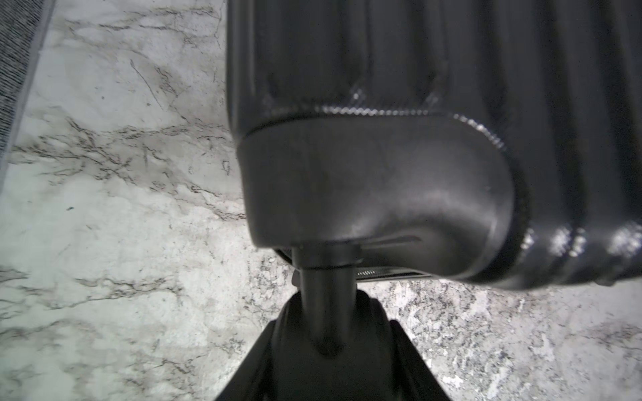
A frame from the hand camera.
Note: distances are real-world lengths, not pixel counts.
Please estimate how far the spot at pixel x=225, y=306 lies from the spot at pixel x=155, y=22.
That's roughly 319 mm.
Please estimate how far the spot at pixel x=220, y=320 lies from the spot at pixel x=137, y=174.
That's roughly 174 mm.
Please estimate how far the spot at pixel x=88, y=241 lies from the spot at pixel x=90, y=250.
That's roughly 9 mm.
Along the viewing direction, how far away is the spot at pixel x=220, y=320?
240 mm.
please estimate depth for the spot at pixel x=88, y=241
It's about 229 mm away.
